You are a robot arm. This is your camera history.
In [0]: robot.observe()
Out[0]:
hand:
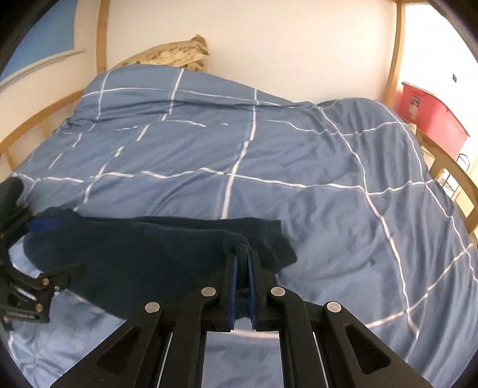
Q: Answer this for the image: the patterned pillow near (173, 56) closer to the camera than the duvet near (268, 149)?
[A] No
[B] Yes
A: A
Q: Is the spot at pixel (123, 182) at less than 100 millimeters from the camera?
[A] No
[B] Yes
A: A
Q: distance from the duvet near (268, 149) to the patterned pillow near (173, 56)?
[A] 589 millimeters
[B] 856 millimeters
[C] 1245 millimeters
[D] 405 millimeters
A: A
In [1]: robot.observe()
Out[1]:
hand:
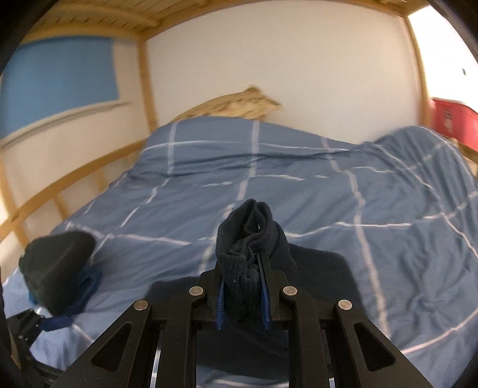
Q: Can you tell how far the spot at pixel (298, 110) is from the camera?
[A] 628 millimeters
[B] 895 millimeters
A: B
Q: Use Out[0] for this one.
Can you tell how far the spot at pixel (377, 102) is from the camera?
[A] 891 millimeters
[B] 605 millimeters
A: B
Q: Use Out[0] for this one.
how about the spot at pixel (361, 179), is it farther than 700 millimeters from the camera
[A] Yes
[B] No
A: B
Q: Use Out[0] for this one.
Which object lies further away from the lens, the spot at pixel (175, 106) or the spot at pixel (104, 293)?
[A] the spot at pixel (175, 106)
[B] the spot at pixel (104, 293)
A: A
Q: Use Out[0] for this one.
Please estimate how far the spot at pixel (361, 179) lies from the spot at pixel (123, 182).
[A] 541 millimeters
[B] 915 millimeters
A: A
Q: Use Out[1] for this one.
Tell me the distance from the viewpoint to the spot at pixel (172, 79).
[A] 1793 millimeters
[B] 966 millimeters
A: B
